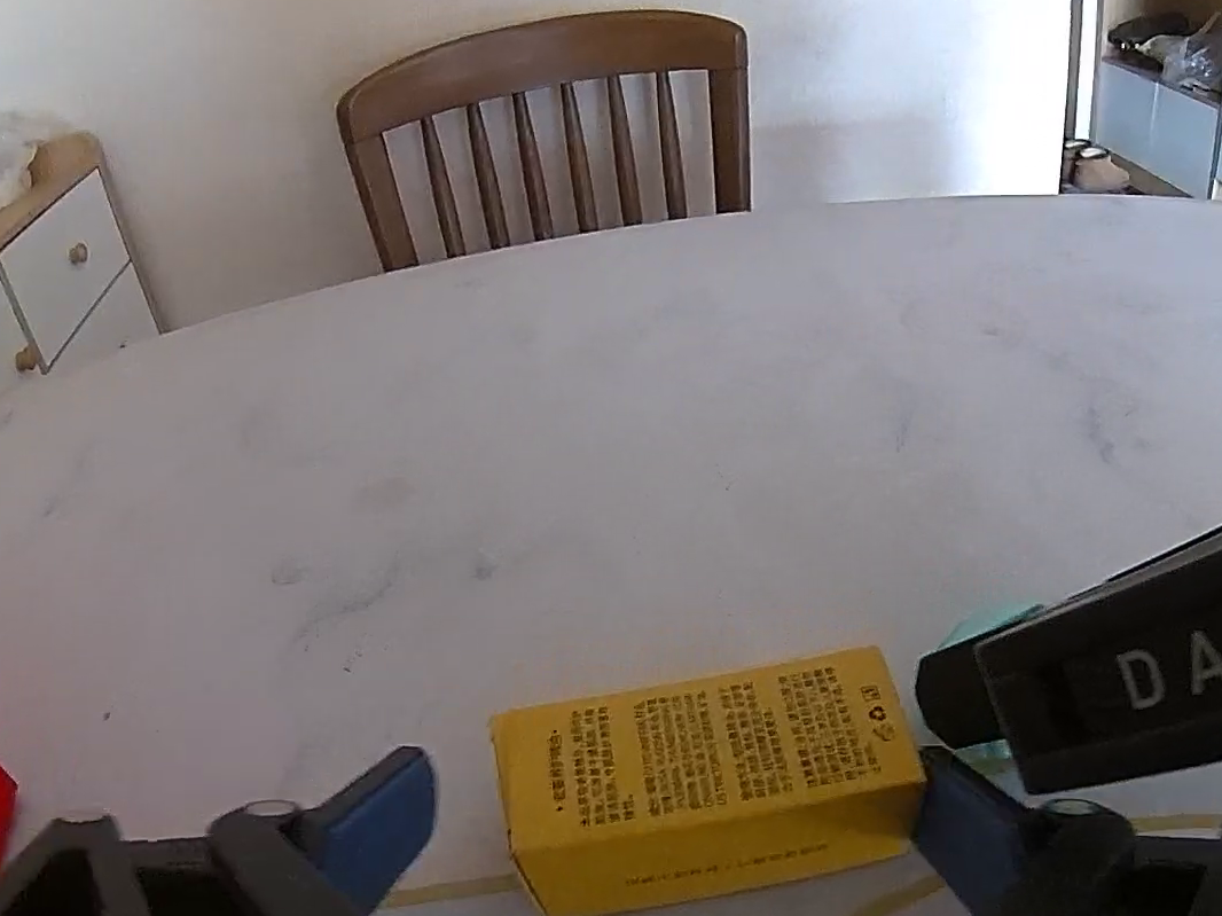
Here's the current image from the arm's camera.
Tip to tip, the yellow box at (766, 775) measures about 2.7 inches.
Looking through the camera, the yellow box at (766, 775) is about 5.4 inches away.
